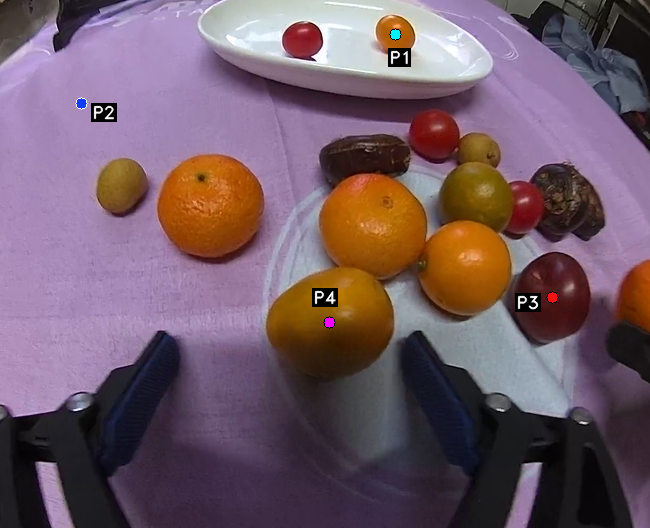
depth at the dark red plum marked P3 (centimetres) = 11.2
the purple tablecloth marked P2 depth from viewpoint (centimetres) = 18.1
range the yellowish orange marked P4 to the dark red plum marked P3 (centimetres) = 9.6
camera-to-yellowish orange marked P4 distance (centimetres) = 9.4
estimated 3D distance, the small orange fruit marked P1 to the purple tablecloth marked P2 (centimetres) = 26.5
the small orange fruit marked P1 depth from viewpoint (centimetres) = 22.2
